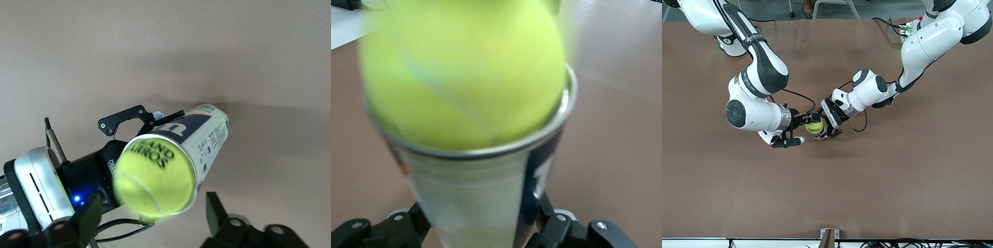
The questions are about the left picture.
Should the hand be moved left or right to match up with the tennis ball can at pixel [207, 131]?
Right.
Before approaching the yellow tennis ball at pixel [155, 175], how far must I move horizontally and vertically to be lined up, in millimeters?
Right by 2mm, up by 26mm.
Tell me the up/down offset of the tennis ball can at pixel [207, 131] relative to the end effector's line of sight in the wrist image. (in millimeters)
Up by 48mm.
